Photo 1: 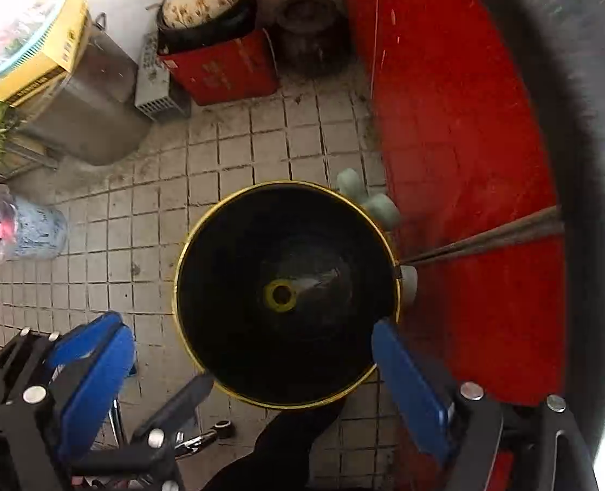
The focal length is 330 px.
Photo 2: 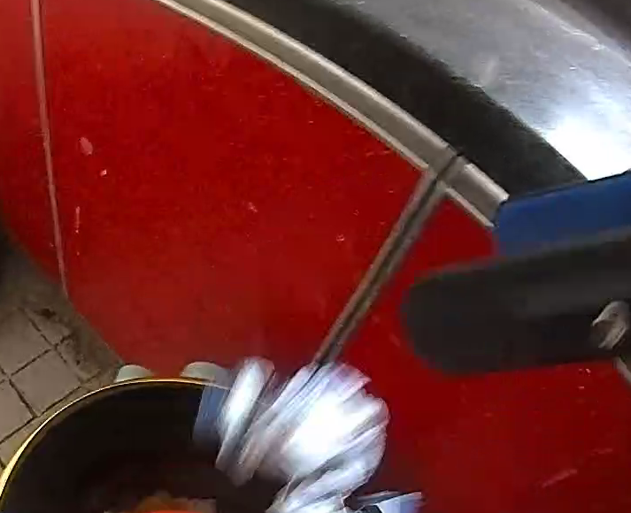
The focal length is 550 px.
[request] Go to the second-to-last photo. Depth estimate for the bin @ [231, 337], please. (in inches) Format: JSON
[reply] {"estimate_in": 17.3}
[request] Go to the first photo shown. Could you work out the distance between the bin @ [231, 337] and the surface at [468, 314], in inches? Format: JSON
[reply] {"estimate_in": 12.1}
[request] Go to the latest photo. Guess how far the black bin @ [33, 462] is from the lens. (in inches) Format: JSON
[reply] {"estimate_in": 12.1}
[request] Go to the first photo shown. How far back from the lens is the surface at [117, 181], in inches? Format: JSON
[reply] {"estimate_in": 36.8}
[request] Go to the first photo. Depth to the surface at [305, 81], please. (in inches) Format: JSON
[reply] {"estimate_in": 35.1}
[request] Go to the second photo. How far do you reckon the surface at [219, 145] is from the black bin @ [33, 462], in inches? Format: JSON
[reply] {"estimate_in": 10.1}
